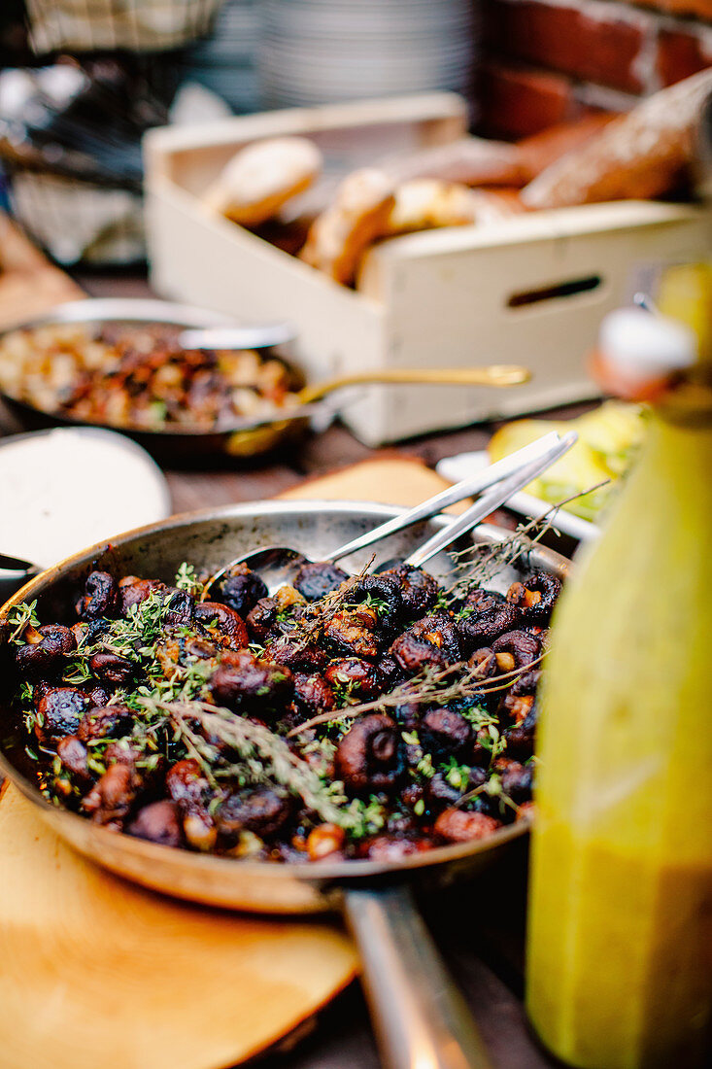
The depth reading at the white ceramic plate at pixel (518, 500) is 27 in.
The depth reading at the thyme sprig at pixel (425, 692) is 21 in.
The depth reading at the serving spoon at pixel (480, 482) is 23 in.
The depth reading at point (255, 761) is 20 in.
